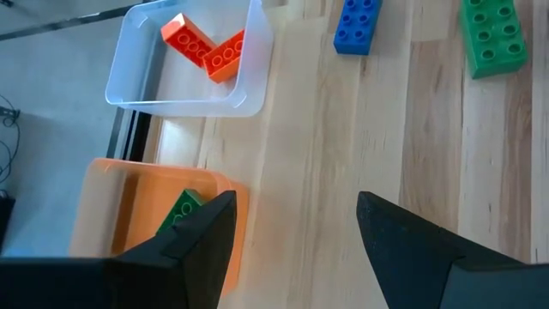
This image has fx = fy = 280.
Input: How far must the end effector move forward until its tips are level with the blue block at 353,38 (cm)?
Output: Something like 18.4 cm.
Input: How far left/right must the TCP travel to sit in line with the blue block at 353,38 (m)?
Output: Estimate: 0.061 m right.
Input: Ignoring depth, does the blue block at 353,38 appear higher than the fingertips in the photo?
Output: Yes.
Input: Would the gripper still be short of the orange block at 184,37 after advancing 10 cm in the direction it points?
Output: yes
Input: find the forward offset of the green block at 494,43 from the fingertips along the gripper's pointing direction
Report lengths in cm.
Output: Still 13.0 cm.
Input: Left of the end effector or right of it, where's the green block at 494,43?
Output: I'm going with right.
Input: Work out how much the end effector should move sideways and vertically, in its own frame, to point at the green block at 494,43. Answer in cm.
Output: Aligning the claw with the green block at 494,43 in the end effector's frame takes 15.5 cm right and 6.5 cm up.
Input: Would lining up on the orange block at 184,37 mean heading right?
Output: no
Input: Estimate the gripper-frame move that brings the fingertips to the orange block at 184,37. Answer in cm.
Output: The gripper should go 11.4 cm left, 7.6 cm up and 23.9 cm forward.
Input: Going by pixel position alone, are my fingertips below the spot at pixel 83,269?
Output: No.
